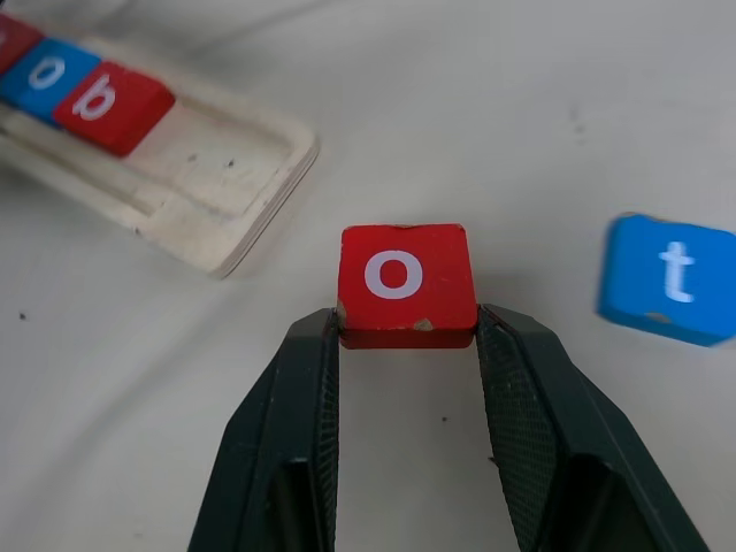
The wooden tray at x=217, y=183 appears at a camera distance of 15.3 cm.
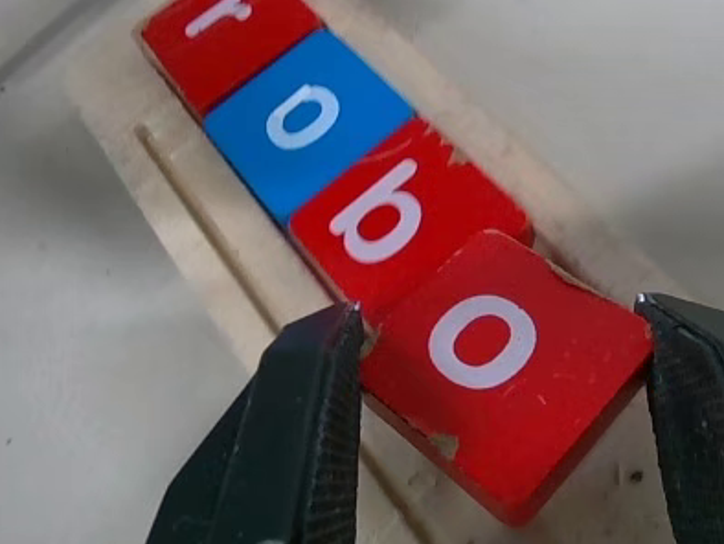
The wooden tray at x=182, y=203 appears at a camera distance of 14.7 cm.
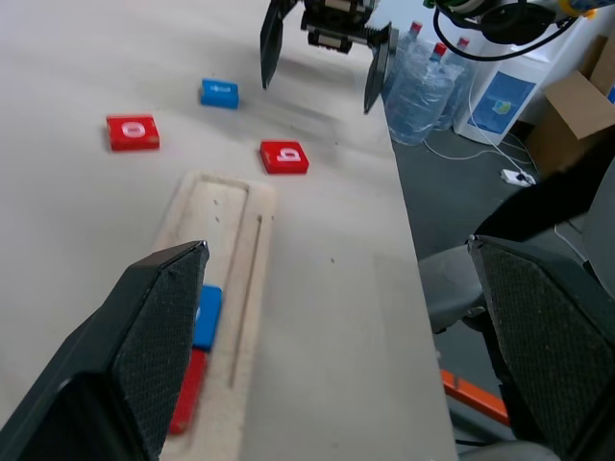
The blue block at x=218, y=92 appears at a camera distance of 31.6 cm.
